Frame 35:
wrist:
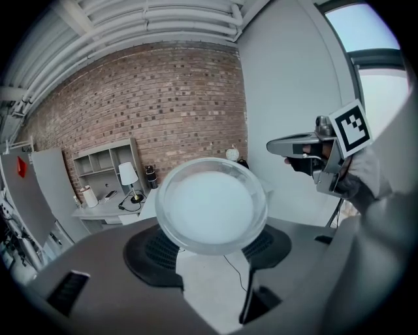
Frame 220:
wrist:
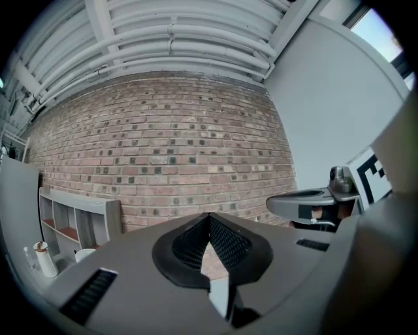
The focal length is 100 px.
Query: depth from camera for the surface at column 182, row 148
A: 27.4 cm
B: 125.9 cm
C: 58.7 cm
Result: C
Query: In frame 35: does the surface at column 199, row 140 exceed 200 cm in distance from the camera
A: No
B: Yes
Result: A
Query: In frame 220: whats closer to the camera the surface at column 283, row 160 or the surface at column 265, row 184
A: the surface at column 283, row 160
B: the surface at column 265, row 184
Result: B
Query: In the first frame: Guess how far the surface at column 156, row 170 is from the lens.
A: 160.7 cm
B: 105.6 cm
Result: B
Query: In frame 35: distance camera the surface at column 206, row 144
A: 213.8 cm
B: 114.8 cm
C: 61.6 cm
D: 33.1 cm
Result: B
